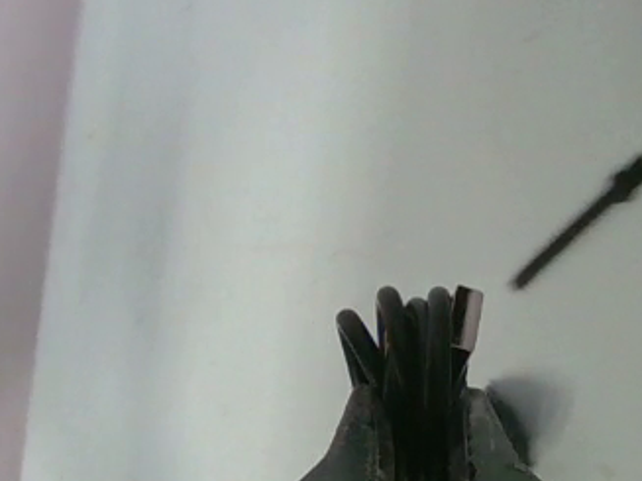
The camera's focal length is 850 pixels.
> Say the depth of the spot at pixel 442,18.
The spot at pixel 442,18 lies at roughly 0.417 m from the camera.
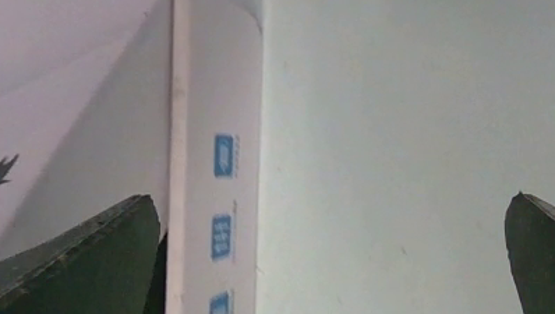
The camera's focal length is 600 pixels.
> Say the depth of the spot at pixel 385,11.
The spot at pixel 385,11 lies at roughly 0.236 m from the camera.
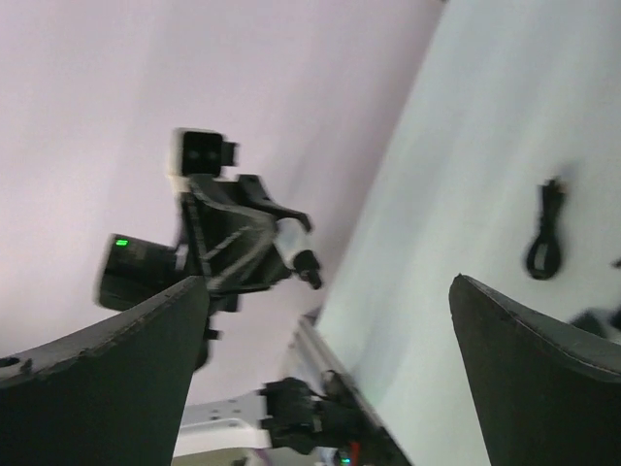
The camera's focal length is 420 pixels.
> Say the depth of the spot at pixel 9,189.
The spot at pixel 9,189 lies at roughly 0.692 m from the camera.
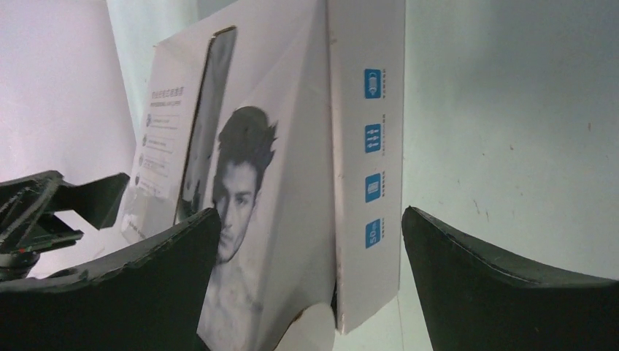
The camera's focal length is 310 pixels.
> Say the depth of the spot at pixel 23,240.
The spot at pixel 23,240 lies at roughly 0.307 m from the camera.
